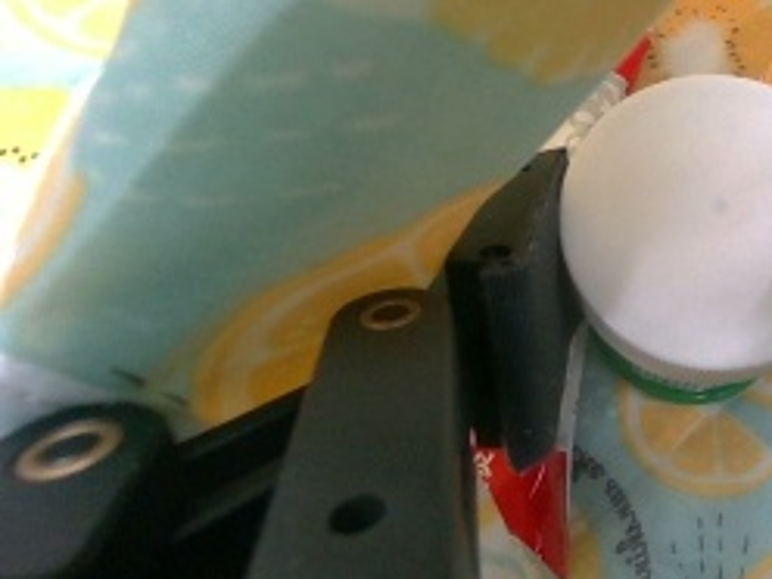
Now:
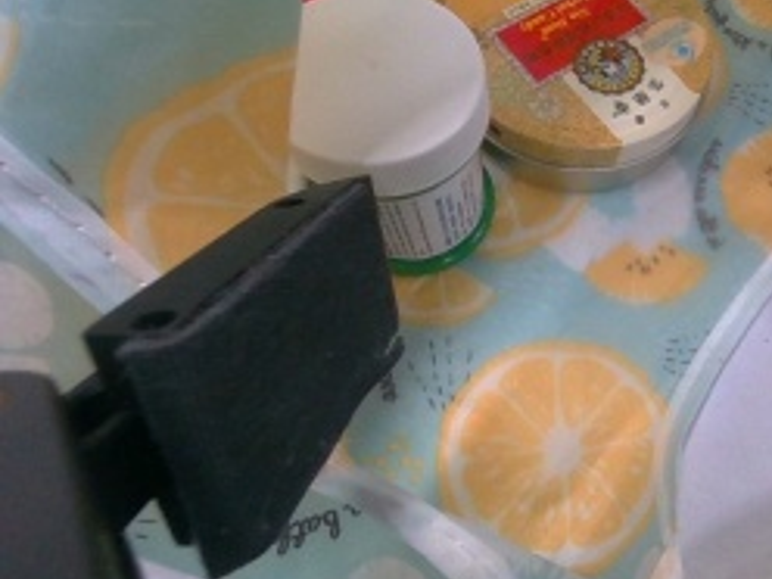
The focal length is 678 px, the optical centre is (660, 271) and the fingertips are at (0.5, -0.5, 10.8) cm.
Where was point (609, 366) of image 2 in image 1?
out of view
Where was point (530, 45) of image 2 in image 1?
out of view
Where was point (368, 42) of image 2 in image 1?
[715, 168]
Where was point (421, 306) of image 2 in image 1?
[690, 467]
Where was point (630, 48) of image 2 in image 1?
out of view
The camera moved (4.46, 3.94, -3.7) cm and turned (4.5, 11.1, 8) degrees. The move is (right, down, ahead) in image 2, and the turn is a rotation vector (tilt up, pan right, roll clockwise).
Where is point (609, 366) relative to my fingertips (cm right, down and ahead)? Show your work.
Match in image 1: out of view, so can't triangulate
Estimated depth ≈ 16.3 cm
Right of the camera = (x − centre x) × depth / focal length = (609 − 660) × 16.3 / 678 = -1.2 cm
Down from the camera = (y − centre y) × depth / focal length = (366 − 271) × 16.3 / 678 = 2.3 cm
From the fingertips = (right, down, depth) − fingertips = (-1.2, 2.3, 16.3) − (0.5, -0.5, 10.8) = (-1.7, 2.8, 5.5) cm
If I closed now, would that point be between the fingertips? no
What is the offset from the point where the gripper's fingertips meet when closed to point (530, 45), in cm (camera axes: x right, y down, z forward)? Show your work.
Match in image 1: out of view, so can't triangulate
Estimated depth ≈ 17.1 cm
Right of the camera = (x − centre x) × depth / focal length = (530 − 660) × 17.1 / 678 = -3.3 cm
Down from the camera = (y − centre y) × depth / focal length = (45 − 271) × 17.1 / 678 = -5.7 cm
From the fingertips = (right, down, depth) − fingertips = (-3.3, -5.7, 17.1) − (0.5, -0.5, 10.8) = (-3.8, -5.2, 6.3) cm
If I closed now, would that point be between the fingertips? no
